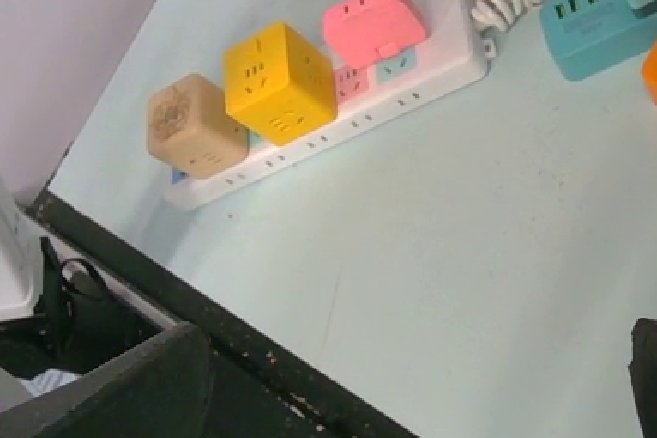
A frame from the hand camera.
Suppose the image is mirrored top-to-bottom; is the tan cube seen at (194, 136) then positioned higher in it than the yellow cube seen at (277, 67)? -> Yes
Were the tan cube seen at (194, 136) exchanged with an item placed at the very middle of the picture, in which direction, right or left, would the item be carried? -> Left
